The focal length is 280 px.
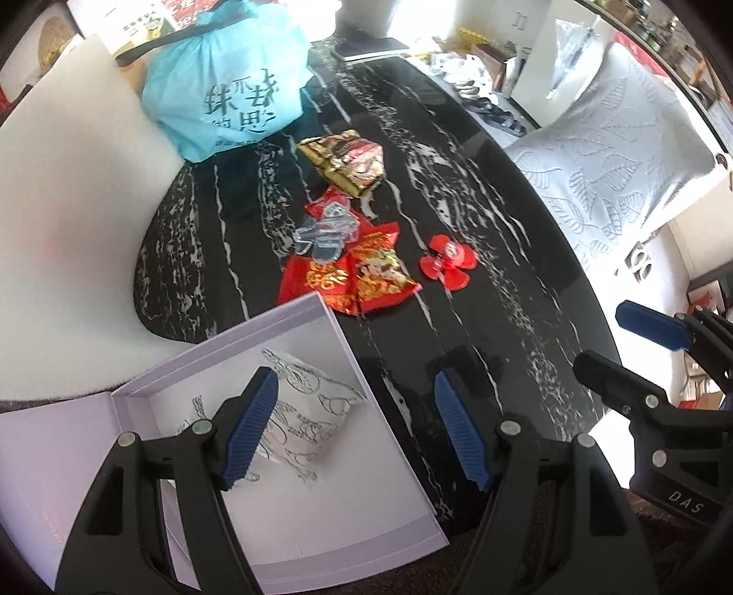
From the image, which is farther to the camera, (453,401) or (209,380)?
(209,380)

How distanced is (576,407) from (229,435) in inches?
11.77

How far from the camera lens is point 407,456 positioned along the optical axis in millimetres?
226

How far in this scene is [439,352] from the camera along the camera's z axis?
250 mm

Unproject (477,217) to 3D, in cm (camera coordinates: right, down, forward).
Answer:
(12.2, -8.6, 27.4)

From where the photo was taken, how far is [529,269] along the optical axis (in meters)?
0.25

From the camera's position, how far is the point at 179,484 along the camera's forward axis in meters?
0.05

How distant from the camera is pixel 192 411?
8.91 inches

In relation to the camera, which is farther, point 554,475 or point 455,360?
point 455,360

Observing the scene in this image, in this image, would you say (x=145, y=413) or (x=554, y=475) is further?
(x=145, y=413)

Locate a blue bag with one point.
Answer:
[229, 92]

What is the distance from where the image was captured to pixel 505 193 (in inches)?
10.90

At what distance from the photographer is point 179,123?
0.822 ft

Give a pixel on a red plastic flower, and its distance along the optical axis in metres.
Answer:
[447, 263], 0.263 metres

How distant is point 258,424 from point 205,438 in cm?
2.5

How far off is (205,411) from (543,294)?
0.35 metres

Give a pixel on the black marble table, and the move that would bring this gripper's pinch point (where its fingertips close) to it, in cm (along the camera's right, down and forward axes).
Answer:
[504, 275], offset (14.2, -5.8, 12.6)

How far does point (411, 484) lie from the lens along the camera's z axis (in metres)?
0.21

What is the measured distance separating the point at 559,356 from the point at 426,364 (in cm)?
13.7

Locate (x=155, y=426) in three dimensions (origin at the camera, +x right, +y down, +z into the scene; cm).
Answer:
(-22.6, 13.9, 22.0)

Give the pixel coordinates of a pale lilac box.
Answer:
[348,540]

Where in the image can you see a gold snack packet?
[353, 160]

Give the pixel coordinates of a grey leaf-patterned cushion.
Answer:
[609,156]
